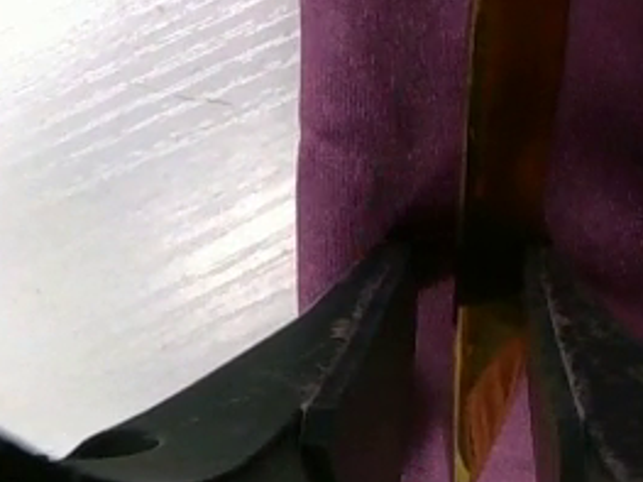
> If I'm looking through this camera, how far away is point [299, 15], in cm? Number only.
14.1
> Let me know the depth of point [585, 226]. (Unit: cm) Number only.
14.2
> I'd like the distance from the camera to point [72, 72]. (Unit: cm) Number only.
15.1
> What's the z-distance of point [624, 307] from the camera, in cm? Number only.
14.7
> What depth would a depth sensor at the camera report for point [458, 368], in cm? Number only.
15.8
